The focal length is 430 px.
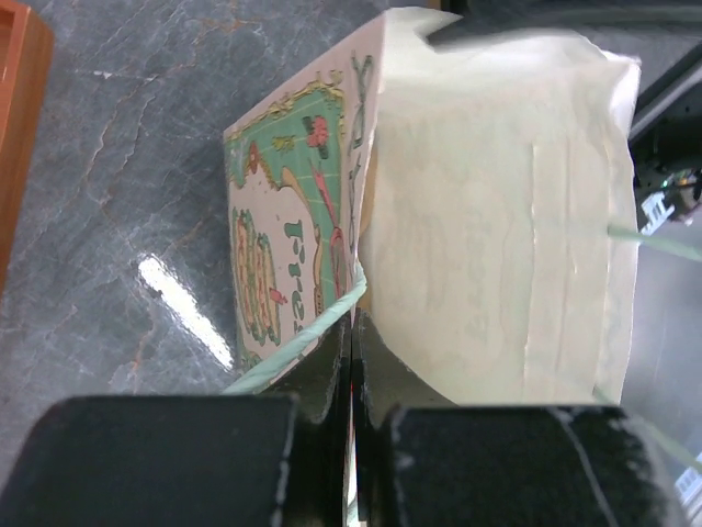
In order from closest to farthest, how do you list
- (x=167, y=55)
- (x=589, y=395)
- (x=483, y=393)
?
(x=589, y=395) < (x=483, y=393) < (x=167, y=55)

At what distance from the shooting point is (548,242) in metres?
0.250

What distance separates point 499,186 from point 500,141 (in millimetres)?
27

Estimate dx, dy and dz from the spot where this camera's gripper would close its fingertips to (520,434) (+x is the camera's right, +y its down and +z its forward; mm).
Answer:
(14, -6, -118)

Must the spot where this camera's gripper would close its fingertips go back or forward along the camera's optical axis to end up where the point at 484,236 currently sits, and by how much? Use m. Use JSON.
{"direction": "forward", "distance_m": 0.122}

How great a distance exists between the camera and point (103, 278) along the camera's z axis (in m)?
0.353

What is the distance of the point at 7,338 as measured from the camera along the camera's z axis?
336 millimetres

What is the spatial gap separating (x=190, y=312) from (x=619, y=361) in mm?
325

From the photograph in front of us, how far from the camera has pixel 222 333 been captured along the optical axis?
389 mm

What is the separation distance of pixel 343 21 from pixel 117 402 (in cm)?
42.9

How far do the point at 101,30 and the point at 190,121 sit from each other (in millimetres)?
91

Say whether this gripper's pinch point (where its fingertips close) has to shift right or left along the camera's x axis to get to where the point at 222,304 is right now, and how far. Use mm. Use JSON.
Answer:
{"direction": "left", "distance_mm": 120}

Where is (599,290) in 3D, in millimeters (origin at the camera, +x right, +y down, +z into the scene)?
(137, 14, 241)

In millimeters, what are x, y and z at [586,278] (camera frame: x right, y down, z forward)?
(131, 8, 244)

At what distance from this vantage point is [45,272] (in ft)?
1.115

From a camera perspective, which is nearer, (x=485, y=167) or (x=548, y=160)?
(x=548, y=160)

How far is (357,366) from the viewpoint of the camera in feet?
0.312

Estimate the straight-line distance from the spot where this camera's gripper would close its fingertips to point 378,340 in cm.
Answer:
3.9

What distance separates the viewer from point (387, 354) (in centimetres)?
10.1

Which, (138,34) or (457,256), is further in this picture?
(138,34)

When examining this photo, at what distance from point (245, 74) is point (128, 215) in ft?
0.512

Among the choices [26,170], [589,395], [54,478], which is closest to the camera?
[54,478]

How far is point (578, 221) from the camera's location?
24.2cm

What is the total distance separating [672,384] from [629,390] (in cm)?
8.2

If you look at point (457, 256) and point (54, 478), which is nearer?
point (54, 478)

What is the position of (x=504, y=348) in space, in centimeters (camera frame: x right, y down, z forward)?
(9.1, 5.2, 26.5)

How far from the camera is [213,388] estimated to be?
1.284ft
